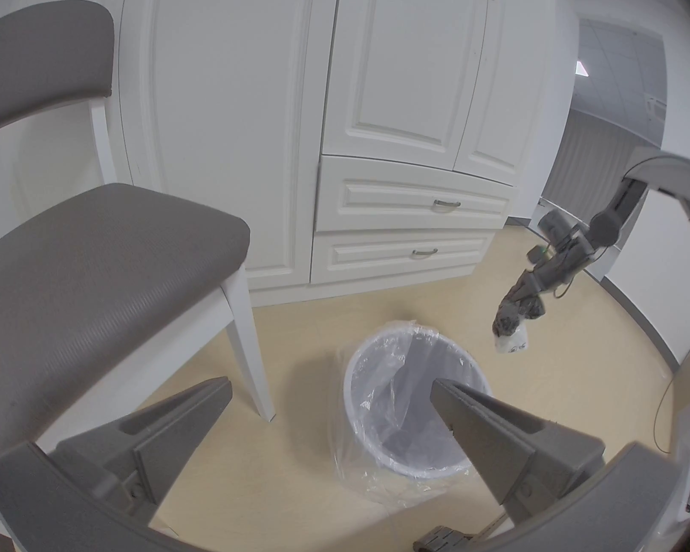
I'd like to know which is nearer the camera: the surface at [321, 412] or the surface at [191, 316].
The surface at [191, 316].
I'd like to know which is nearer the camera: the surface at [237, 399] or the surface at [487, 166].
The surface at [237, 399].
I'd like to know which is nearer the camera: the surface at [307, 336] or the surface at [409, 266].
The surface at [307, 336].
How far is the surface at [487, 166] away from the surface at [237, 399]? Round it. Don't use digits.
Ninety-seven centimetres.
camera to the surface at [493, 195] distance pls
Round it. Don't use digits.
Sixty-eight centimetres.
